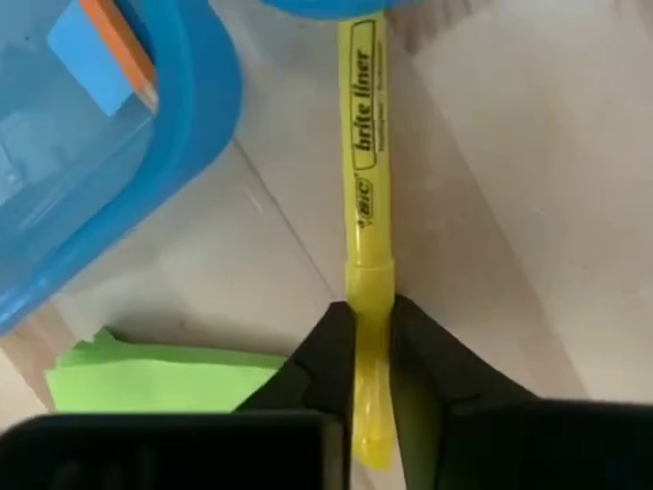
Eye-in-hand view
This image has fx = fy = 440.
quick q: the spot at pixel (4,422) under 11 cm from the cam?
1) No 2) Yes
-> 1)
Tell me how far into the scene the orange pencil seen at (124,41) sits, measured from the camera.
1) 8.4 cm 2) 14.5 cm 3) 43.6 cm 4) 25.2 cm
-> 1)
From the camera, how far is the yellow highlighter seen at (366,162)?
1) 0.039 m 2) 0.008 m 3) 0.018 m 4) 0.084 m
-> 4)
